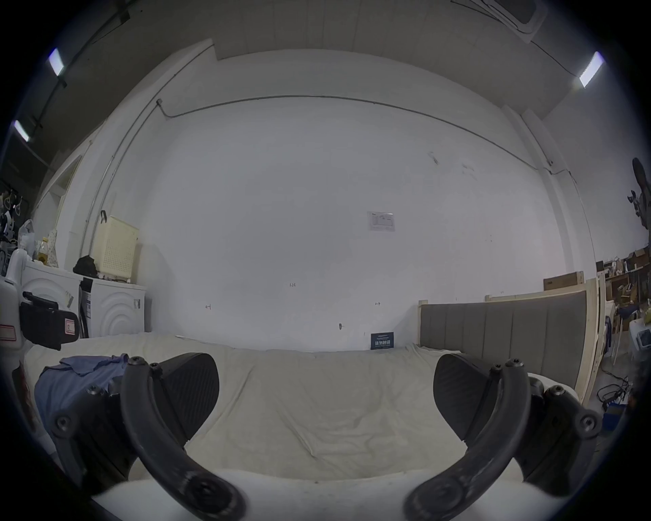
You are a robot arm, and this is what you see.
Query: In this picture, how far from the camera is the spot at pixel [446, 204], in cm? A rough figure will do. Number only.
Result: 159
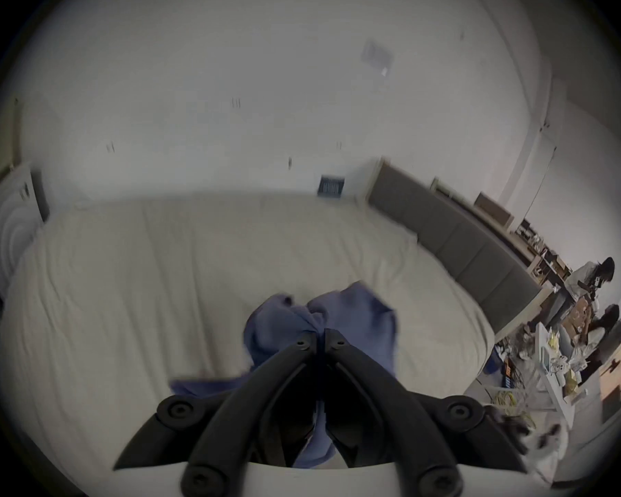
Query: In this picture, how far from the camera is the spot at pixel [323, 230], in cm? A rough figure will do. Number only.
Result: 83
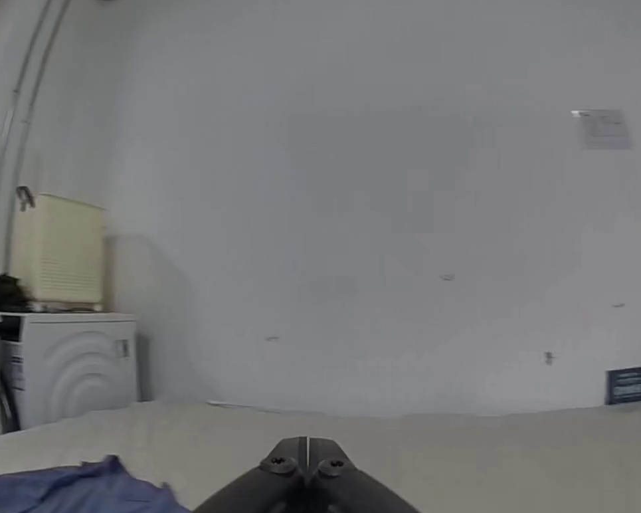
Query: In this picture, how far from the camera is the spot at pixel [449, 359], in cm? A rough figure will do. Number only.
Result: 118
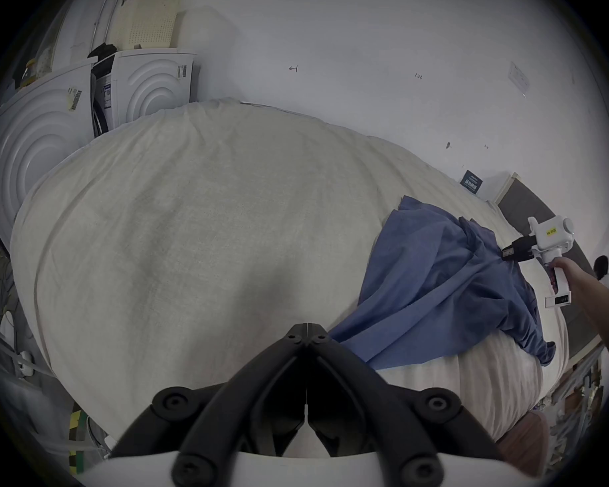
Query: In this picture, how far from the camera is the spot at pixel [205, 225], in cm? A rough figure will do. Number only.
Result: 19
